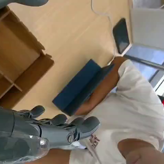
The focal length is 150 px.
The box @ (6,50) is how far from the camera?
Answer:
Depth: 30.6 centimetres.
In this picture, how far from the camera is the spot at pixel (75,78)?
Answer:
I'd estimate 59.8 centimetres.
How much distance separates the camera from the spot at pixel (27,50)?
Answer:
Roughly 33.4 centimetres from the viewpoint.
Check whether the distance from the camera to the spot at pixel (50,38) is below 70 centimetres.
Answer:
yes
Estimate the true distance between the box @ (6,50) and the spot at pixel (37,56).
Answer:
roughly 7.2 centimetres
how about the spot at pixel (5,57), is it farther than 56 centimetres from the camera
Answer:
no
For this photo, is the spot at pixel (46,68) or the spot at pixel (50,8) closer to the camera?
Answer:
Should be the spot at pixel (46,68).
How far apart, point to point, are the spot at pixel (50,8) and the spot at pixel (75,78)?
Answer:
~27.5 centimetres
